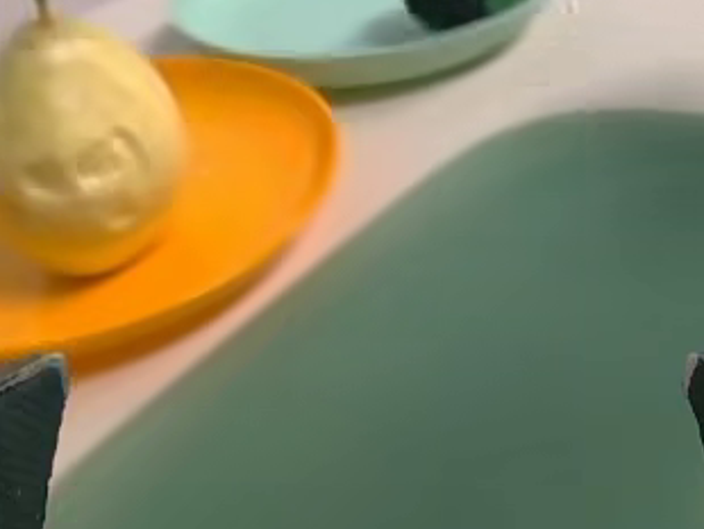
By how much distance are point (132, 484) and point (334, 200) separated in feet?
0.47

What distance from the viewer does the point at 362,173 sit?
35.0 cm

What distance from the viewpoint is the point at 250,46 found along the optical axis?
461mm

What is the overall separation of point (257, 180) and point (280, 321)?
85 millimetres

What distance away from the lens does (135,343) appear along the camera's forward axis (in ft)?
0.93

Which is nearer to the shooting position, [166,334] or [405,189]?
[166,334]

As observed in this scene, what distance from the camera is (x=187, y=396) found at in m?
0.26

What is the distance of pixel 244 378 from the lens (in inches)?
10.18

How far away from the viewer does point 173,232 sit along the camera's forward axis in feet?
1.08

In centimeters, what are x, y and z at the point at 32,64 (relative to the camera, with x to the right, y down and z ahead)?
(-10.0, -6.2, 27.8)

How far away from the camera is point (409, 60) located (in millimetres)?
398

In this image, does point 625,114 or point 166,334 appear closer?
point 166,334

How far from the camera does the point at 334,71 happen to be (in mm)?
397

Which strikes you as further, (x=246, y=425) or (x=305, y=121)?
(x=305, y=121)

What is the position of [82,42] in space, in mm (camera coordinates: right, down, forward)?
(-86, -71, 286)

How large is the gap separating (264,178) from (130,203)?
6.9 centimetres

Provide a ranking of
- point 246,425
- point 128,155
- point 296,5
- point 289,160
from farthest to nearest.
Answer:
point 296,5 → point 289,160 → point 128,155 → point 246,425

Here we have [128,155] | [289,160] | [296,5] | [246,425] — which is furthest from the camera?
[296,5]

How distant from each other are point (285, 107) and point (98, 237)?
11.4 cm

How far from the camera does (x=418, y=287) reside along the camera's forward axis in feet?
0.93

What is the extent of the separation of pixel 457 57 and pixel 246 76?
94mm

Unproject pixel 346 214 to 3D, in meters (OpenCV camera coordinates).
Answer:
(-0.003, -0.018, 0.326)

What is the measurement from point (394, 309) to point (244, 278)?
0.165ft
